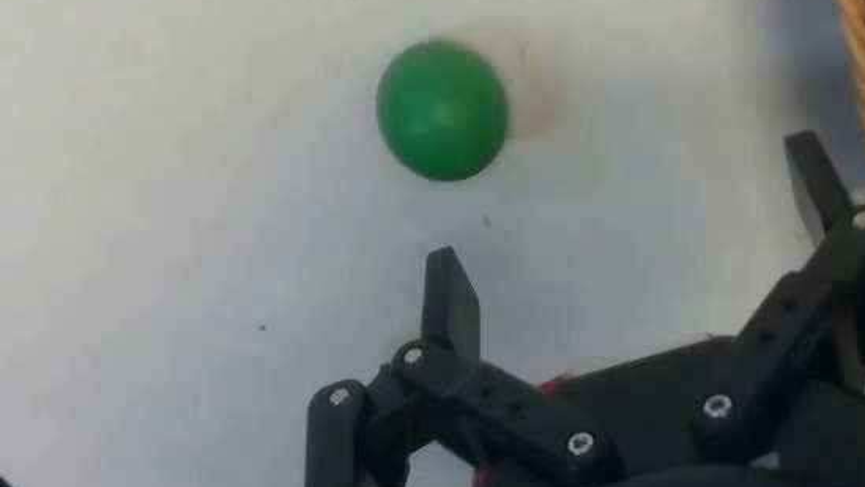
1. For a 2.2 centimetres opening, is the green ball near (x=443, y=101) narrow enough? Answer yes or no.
No.
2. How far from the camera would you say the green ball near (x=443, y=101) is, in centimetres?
Approximately 29.2 centimetres.
